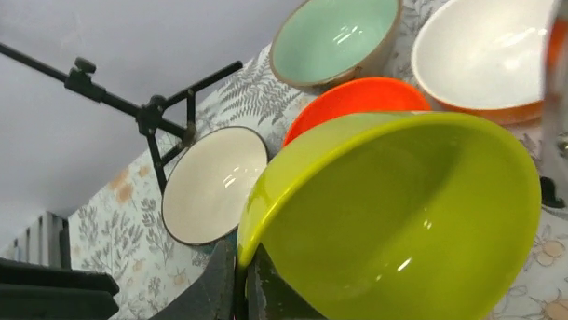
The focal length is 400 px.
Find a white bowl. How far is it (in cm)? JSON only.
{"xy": [216, 172], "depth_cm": 39.0}
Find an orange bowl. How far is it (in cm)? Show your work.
Pixel: (375, 93)
Endpoints: (295, 119), (416, 89)
Apparent size = √((416 − 295)² + (119 − 89)²) = 125 px
True size ≈ 9.4 cm
Distance = focal length × true size / apparent size = 400 × 9.4 / 125 = 30.1 cm
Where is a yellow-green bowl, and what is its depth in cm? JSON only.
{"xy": [392, 209], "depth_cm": 17.6}
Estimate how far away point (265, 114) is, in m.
0.438
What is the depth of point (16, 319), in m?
0.199
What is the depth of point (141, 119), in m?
0.452
